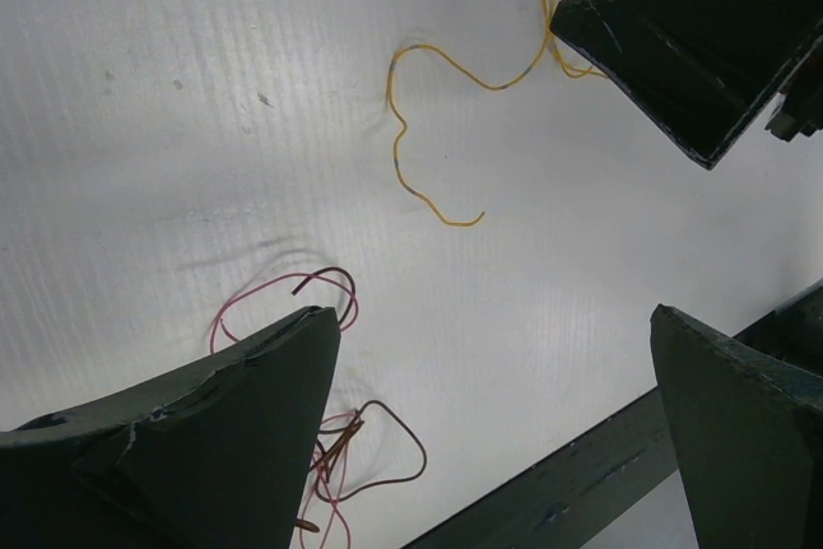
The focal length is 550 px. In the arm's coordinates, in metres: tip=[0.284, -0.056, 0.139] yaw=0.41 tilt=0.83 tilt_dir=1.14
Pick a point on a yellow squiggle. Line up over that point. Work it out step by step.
Yellow squiggle: at (403, 131)
Going straight down, the gripper lands at: (304, 209)
Offset right in the picture ≈ 0.051 m
Offset up in the picture ≈ 0.029 m
Picture right, in the arm's axes = (cos(yaw), sin(yaw)) = (cos(0.41), sin(0.41)) = (0.917, 0.399)
Picture up, in the arm's axes = (-sin(yaw), cos(yaw)) = (-0.399, 0.917)
Move = offset right · picture right + offset up · picture up = 0.051 · (0.917, 0.399) + 0.029 · (-0.399, 0.917) = (0.035, 0.047) m
Goal = tip + move = (0.284, -0.056) + (0.035, 0.047) = (0.319, -0.009) m
Distance to move = √(0.035² + 0.047²) = 0.059 m
Lined up already (within 0.02 m)? 0.059 ≥ 0.02, so no
